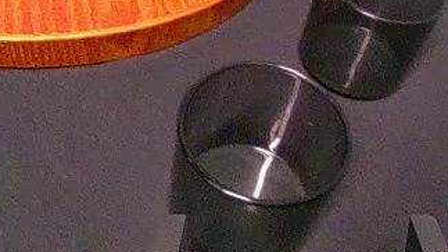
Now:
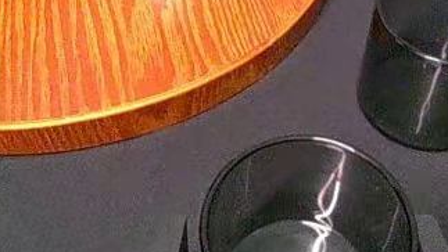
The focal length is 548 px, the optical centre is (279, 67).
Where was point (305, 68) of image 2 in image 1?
[255, 22]
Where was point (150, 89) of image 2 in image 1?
[117, 21]
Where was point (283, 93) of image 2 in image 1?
[235, 40]
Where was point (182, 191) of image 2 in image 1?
[142, 110]
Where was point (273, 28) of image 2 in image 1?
out of view
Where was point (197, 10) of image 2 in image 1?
out of view
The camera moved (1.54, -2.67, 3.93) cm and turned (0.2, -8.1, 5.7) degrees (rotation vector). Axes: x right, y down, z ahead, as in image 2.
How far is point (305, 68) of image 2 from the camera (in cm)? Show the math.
Same point in image 1: (255, 22)
Lens distortion: small
Without the rotation = (255, 22) rotated by (-0.2, 8.1, -5.7) degrees = (328, 23)
Shift in y = 23 - 68 = -45 px
Pixels from centre = 23 - 67 = -44 px
Depth = (focal length * move down - pixels from centre * move ahead) / shift = (548 * (-2.67) - (-44) * 3.93) / (-45) = (-1463.16 - (-172.92)) / (-45) = -1290.24 / (-45) = 28.7 cm
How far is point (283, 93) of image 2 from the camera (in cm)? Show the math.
Same point in image 1: (235, 40)
Lens distortion: small
Without the rotation = (235, 40) rotated by (-0.2, 8.1, -5.7) degrees = (310, 43)
Shift in y = 43 - 93 = -50 px
Pixels from centre = 43 - 67 = -24 px
Depth = (focal length * move down - pixels from centre * move ahead) / shift = (548 * (-2.67) - (-24) * 3.93) / (-50) = (-1463.16 - (-94.32)) / (-50) = -1368.84 / (-50) = 27.4 cm
